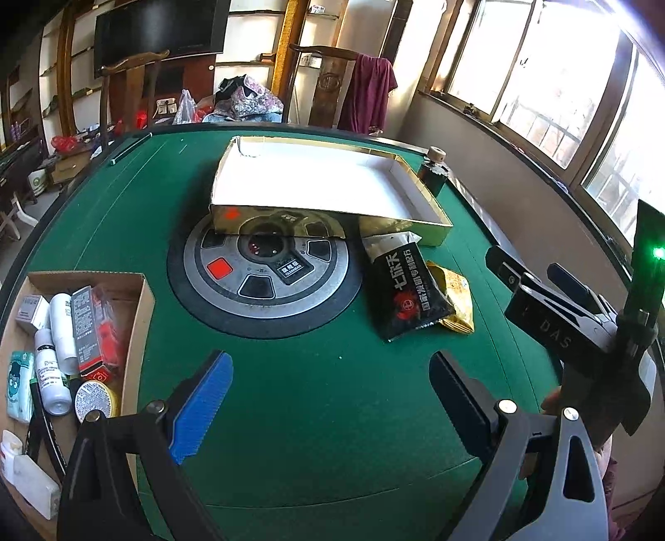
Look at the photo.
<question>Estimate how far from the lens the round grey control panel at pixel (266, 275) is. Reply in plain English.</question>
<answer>The round grey control panel at pixel (266, 275) appears at a camera distance of 259 millimetres.</answer>
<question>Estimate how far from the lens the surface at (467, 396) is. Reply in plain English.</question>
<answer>The surface at (467, 396) appears at a camera distance of 72 millimetres.</answer>
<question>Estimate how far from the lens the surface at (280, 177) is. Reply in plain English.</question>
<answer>The surface at (280, 177) appears at a camera distance of 382 millimetres.</answer>
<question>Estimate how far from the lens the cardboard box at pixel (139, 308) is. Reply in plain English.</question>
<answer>The cardboard box at pixel (139, 308) appears at a camera distance of 165 millimetres.</answer>
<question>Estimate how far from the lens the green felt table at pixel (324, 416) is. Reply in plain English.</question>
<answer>The green felt table at pixel (324, 416) appears at a camera distance of 185 millimetres.</answer>
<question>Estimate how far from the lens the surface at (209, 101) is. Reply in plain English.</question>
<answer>The surface at (209, 101) appears at a camera distance of 1454 millimetres.</answer>
